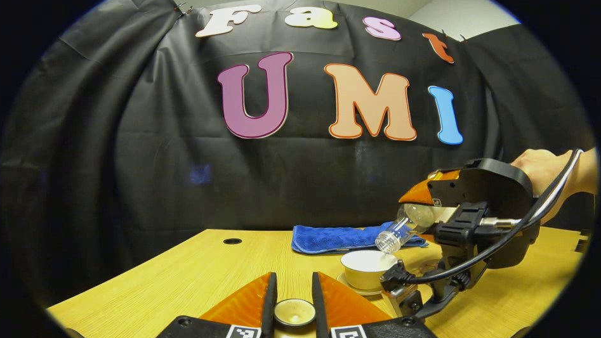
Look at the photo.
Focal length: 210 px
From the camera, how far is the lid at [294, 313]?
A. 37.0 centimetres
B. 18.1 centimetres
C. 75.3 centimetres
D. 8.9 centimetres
D

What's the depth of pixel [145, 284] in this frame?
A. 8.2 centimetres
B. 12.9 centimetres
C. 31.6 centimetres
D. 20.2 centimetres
D

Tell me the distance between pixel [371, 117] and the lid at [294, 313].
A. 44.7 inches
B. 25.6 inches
B

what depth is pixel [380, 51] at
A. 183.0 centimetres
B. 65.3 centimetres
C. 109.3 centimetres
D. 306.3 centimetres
B

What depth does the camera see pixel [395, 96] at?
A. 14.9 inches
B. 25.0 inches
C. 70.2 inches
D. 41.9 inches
B

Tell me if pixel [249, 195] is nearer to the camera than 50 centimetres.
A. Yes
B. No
B

